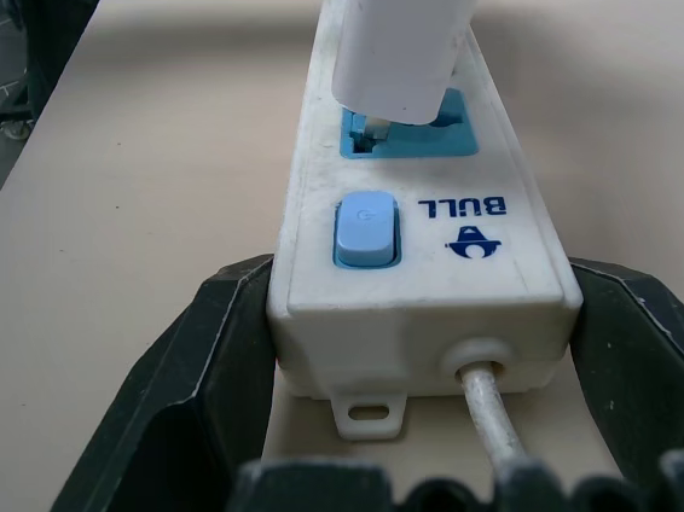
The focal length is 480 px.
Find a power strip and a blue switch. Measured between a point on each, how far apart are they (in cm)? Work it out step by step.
Power strip: pixel (423, 267), depth ≈ 8.3 cm
Blue switch: pixel (366, 213), depth ≈ 8.8 cm
Offset in the image plane ≈ 1.4 cm
Depth offset = 8.8 - 8.3 = 0.5 cm
Total distance = sqrt(offset in the image plane^2 + depth offset^2) = sqrt(1.4^2 + 0.5^2) = 1.5 cm
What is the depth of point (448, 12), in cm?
7.9
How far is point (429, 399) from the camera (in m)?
0.102
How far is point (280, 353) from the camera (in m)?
0.085
